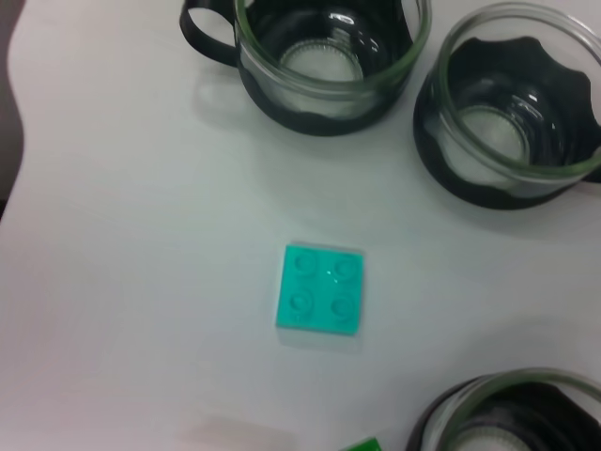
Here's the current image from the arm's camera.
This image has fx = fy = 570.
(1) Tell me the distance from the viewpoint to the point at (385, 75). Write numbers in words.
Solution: Twenty-one centimetres.
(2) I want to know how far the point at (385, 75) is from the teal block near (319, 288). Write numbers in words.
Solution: Nine centimetres.
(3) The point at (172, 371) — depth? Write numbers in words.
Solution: Twenty-two centimetres.
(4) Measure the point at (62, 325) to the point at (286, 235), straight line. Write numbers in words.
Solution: Nine centimetres.
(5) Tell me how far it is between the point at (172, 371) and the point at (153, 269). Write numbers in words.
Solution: Four centimetres.
